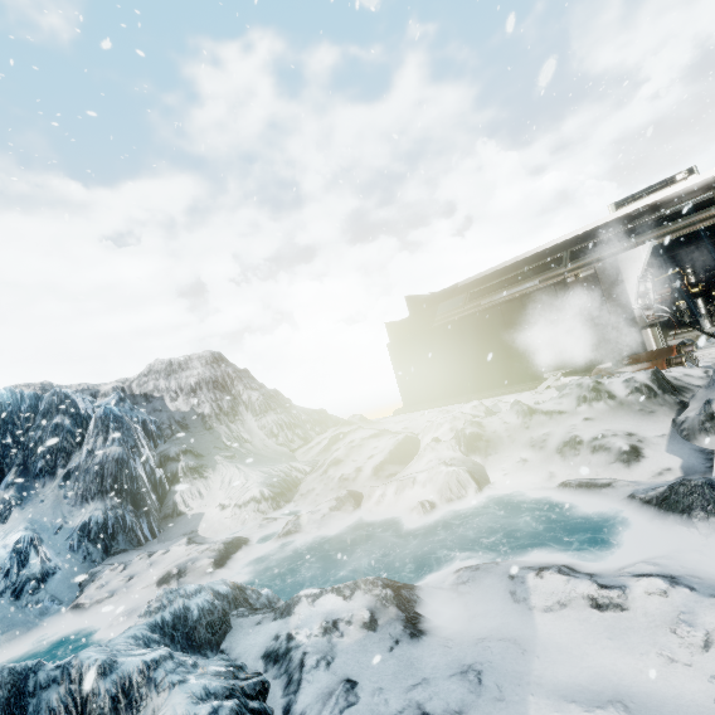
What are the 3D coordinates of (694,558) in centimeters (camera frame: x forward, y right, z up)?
(380, 317, -190)

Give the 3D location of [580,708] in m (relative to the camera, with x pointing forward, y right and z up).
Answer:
(2.51, 1.39, -2.19)

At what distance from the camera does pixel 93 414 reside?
12604 mm

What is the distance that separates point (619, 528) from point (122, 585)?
7697 mm

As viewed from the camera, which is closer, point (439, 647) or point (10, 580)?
point (439, 647)

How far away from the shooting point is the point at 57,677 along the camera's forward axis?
297 cm

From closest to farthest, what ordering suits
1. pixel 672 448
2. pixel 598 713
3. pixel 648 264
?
pixel 598 713
pixel 672 448
pixel 648 264

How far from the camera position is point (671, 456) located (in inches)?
230

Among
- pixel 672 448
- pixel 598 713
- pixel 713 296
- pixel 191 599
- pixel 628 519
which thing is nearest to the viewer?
pixel 598 713

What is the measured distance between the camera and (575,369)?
37.1ft

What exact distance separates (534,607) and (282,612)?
2435 millimetres

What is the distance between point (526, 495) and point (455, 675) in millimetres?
4115

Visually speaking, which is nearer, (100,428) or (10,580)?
(10,580)

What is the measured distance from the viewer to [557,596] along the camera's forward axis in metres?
3.57

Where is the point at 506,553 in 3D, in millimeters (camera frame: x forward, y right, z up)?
(5101, 1887, -2484)

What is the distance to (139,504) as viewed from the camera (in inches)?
402

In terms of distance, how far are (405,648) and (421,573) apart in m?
1.91

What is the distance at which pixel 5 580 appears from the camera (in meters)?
7.18

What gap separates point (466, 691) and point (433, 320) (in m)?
13.5

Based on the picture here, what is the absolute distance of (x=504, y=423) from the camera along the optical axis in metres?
8.53

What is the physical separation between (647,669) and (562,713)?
2.31 feet

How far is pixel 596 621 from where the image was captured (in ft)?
10.5

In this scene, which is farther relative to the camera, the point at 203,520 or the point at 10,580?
the point at 203,520
